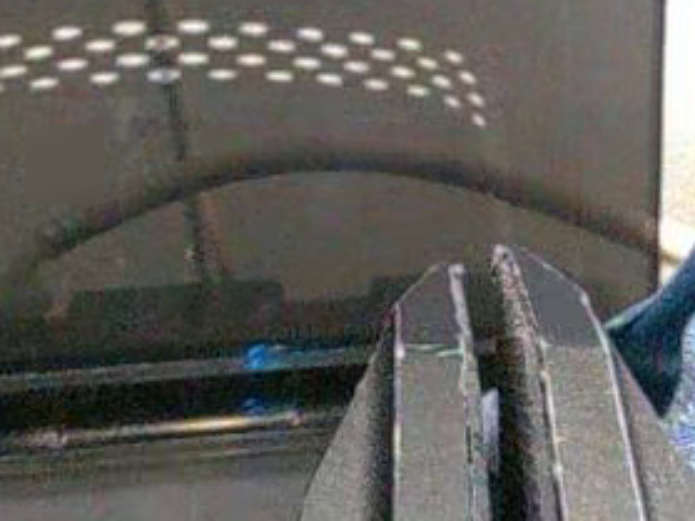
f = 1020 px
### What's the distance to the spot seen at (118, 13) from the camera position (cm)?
38.4

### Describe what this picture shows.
A close-up view shows two grey gripper fingers in front of a dark, glossy surface with rows of bright white spots and a dark curved band, with some blue material at the right edge.

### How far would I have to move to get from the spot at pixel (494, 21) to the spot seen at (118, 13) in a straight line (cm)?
15.1

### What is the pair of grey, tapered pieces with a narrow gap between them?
Gripper fingers

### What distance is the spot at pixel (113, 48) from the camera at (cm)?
38.9

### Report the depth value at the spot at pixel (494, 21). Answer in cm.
41.3

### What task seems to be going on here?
The gripper seems to be held near a dark, glossy panel, but the exact task isn't clear.

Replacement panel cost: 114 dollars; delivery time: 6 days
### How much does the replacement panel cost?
The replacement panel costs 114 dollars.

